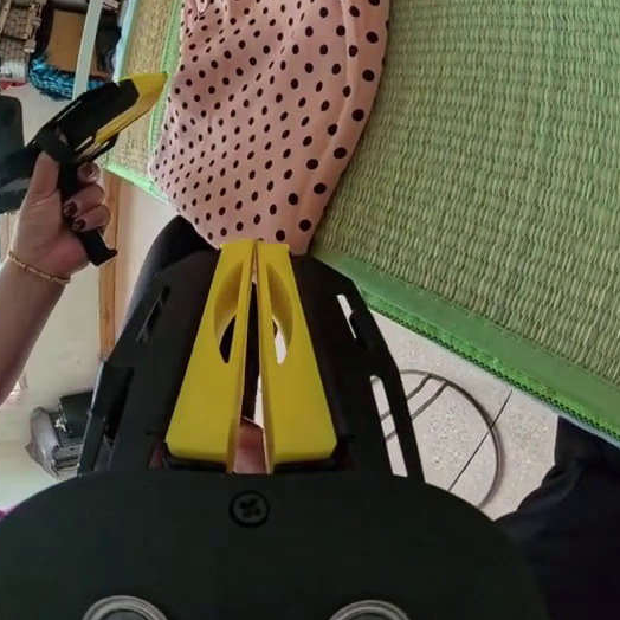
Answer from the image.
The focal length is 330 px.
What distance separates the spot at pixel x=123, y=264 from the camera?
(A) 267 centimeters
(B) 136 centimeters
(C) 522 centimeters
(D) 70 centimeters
(A)
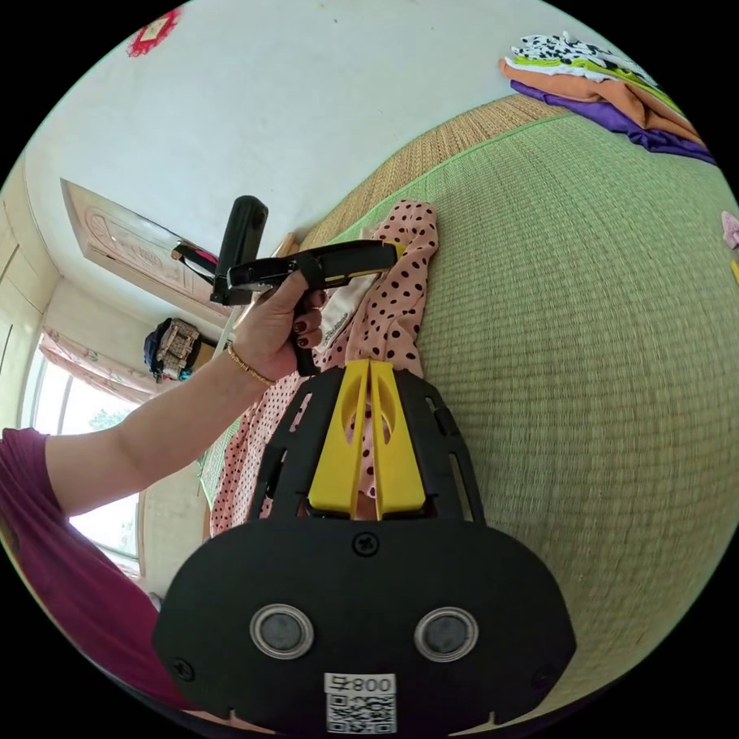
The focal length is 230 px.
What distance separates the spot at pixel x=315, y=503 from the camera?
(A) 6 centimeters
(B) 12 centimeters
(A)
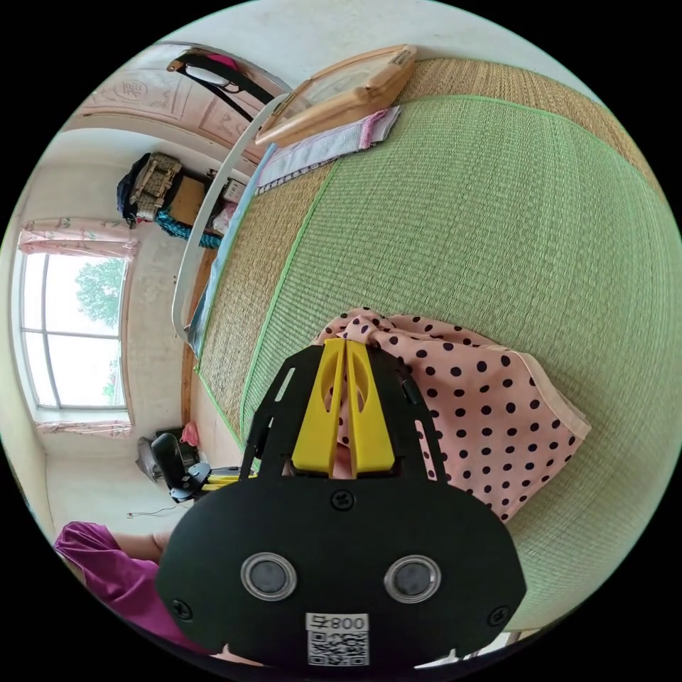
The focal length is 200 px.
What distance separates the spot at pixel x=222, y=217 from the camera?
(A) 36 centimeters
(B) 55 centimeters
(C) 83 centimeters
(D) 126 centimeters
(D)
